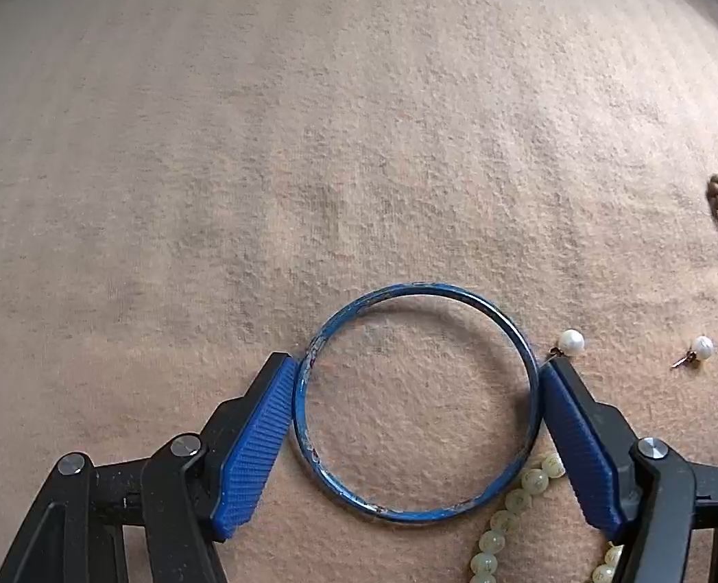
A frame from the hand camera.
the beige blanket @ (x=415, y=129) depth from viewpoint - 14 centimeters
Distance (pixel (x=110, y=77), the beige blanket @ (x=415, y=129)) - 15 centimeters
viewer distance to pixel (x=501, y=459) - 11 centimeters
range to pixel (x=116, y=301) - 13 centimeters
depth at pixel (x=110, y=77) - 16 centimeters
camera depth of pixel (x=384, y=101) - 15 centimeters
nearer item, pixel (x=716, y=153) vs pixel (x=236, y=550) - pixel (x=236, y=550)
